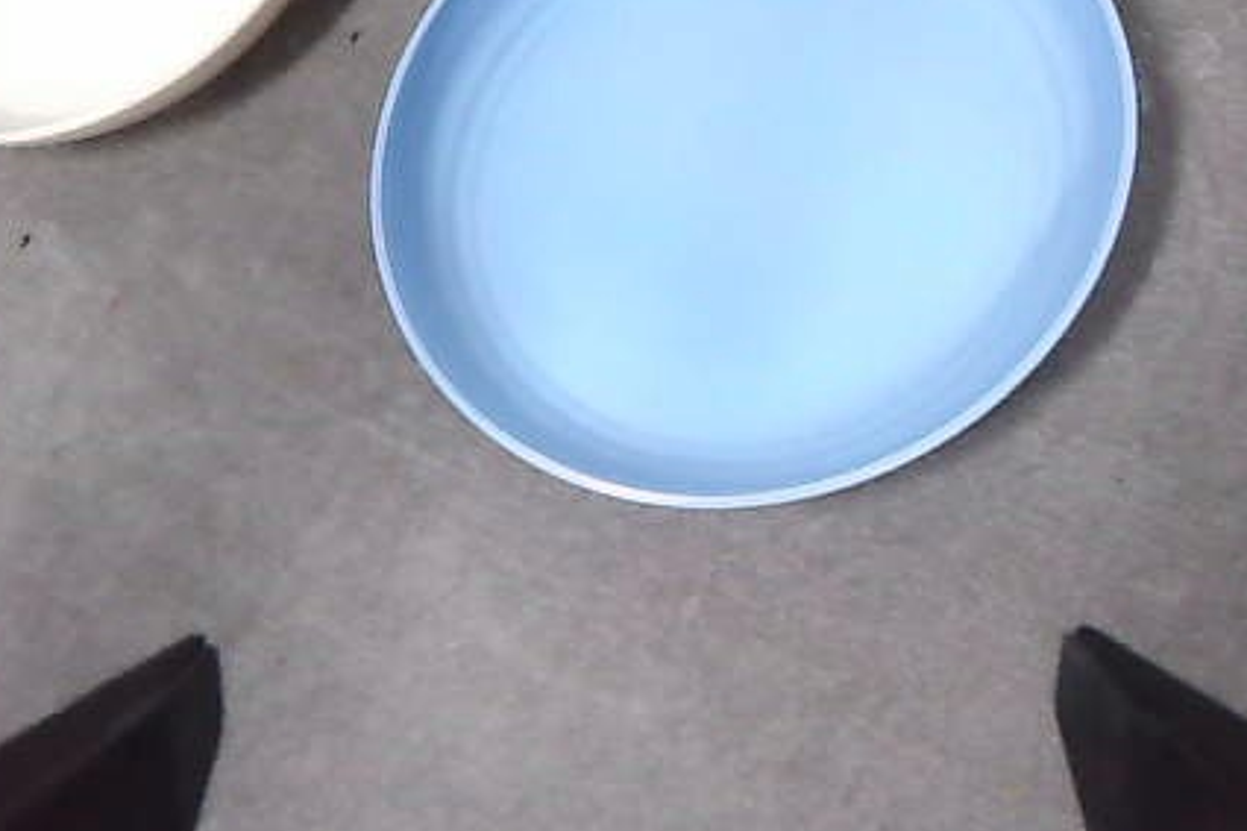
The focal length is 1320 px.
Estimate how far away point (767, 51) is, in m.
0.371
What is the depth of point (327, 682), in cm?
34.6
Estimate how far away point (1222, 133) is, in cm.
34.0
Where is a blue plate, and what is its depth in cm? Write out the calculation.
Pixel: (755, 154)
Edge pixels: (377, 161), (1134, 161)
Size in pixels = 1134 - 377 = 757 px
Actual size ≈ 19.7 cm
Depth = focal length * actual size / size in pixels = 1320 * 19.7 / 757 = 34.4 cm
